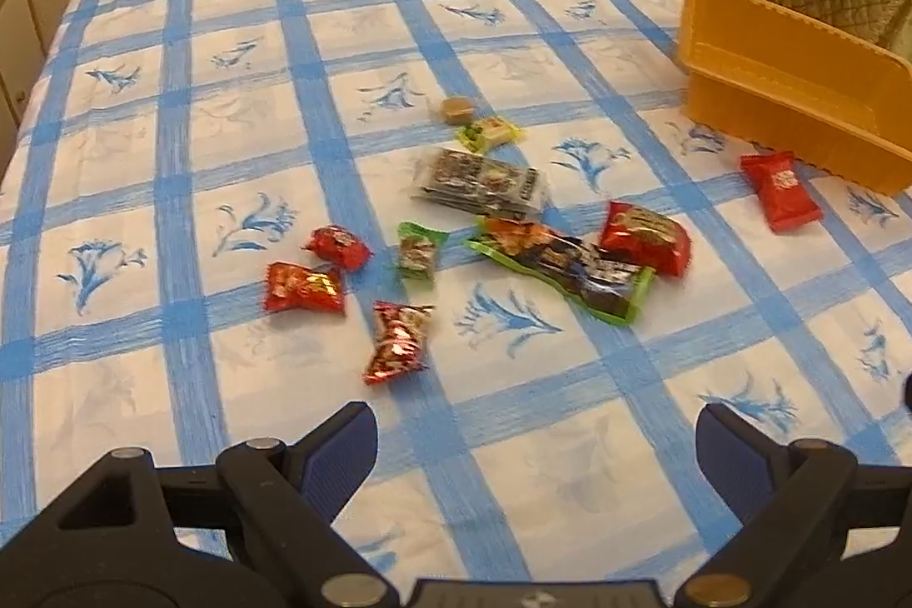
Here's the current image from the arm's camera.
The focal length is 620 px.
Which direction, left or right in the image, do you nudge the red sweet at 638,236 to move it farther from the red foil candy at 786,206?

Left.

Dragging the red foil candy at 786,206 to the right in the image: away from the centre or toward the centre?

Away from the centre.

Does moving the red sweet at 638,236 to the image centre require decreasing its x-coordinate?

Yes.

